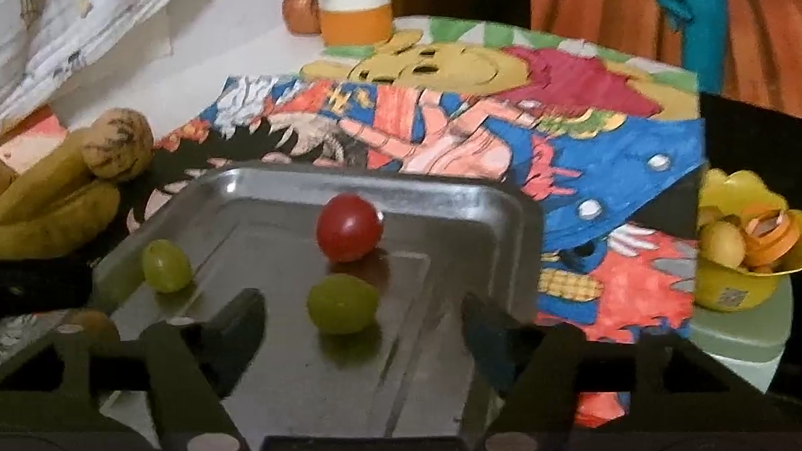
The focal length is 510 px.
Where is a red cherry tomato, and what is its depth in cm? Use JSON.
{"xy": [349, 226], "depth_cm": 22.7}
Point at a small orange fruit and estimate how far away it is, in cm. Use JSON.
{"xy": [302, 11], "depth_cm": 56.6}
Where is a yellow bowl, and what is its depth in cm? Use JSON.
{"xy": [745, 247], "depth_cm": 44.1}
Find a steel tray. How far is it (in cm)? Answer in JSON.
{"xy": [494, 199], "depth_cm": 25.0}
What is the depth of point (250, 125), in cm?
37.7
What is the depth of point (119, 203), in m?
0.281
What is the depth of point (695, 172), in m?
0.229
